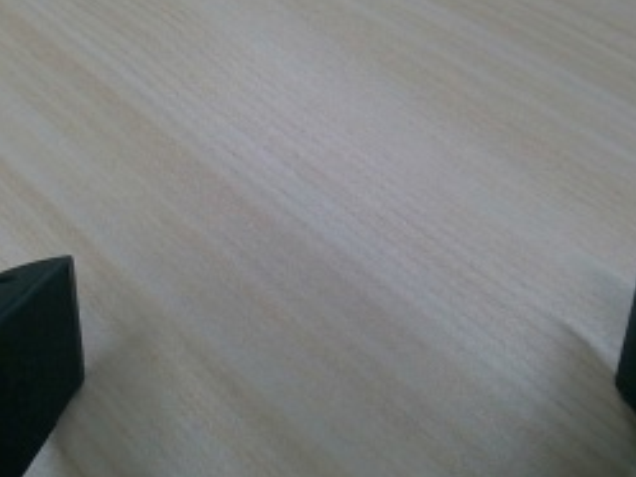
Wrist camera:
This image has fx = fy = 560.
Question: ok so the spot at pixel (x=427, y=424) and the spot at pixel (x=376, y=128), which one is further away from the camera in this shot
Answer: The spot at pixel (x=376, y=128).

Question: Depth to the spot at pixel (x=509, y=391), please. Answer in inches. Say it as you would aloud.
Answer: Four inches.

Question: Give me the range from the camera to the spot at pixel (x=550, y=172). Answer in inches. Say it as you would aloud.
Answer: Five inches.

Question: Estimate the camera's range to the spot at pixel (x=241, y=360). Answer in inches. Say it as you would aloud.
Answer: Four inches.

